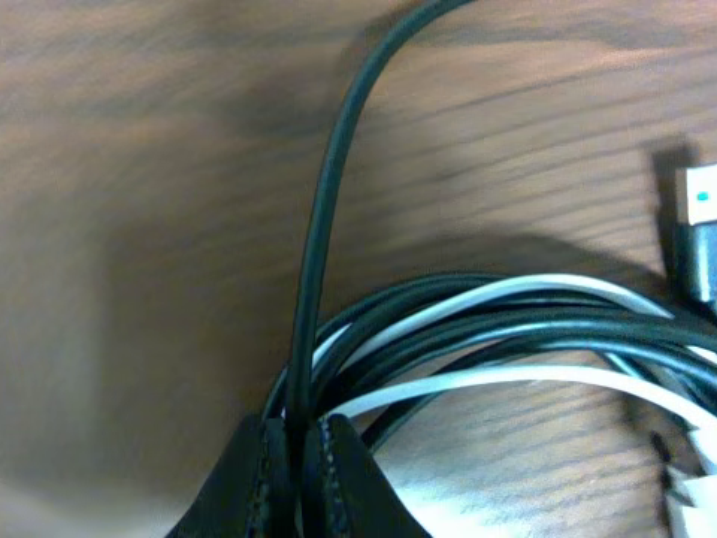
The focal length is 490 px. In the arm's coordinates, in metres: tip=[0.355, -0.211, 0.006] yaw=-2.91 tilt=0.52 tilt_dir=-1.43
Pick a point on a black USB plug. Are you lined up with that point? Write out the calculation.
Black USB plug: pixel (716, 245)
Spot straight below the gripper: (292, 441)
Error right in the picture: about 0.093 m
Error up in the picture: about 0.041 m
Picture right, in the arm's axes = (cos(yaw), sin(yaw)) = (cos(-2.91), sin(-2.91)) = (-0.973, -0.230)
Picture up, in the arm's axes = (-sin(yaw), cos(yaw)) = (0.230, -0.973)
Move = error right * picture right + error up * picture up = 0.093 * (-0.973, -0.230) + 0.041 * (0.230, -0.973) = (-0.081, -0.061) m
Goal = tip + move = (0.355, -0.211) + (-0.081, -0.061) = (0.274, -0.272) m
Length of the move = sqrt((-0.081)^2 + (-0.061)^2) = 0.101 m
Lined up (within 0.02 m)? 0.101 >= 0.02, so no
